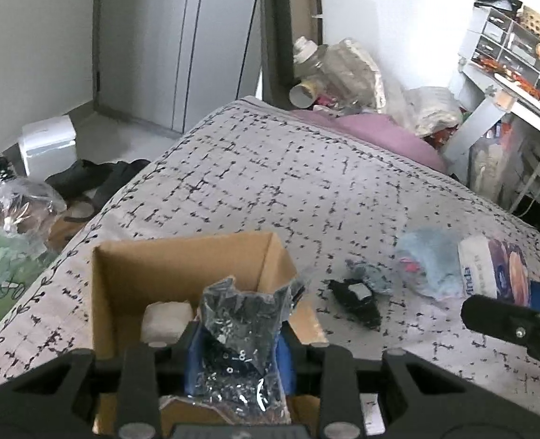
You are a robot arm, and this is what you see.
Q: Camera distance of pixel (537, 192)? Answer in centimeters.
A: approx. 85.1cm
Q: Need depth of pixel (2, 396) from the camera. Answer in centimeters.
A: approx. 5.3cm
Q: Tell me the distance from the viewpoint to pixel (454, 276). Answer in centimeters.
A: approx. 36.7cm
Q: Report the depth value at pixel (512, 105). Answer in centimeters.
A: approx. 55.5cm
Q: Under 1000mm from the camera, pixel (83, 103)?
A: nope
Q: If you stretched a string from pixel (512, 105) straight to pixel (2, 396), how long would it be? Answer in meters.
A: approx. 0.796m
